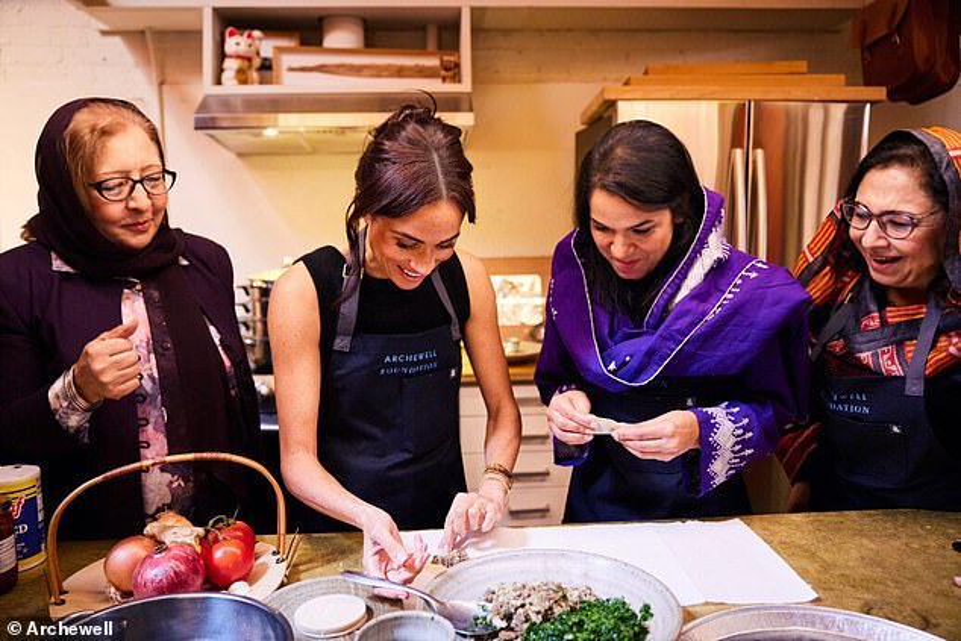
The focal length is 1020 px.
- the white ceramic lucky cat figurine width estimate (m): 0.1
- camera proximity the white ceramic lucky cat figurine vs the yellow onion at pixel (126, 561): yellow onion
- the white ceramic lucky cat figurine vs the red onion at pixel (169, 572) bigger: white ceramic lucky cat figurine
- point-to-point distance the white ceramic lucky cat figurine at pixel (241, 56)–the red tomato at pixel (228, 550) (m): 1.7
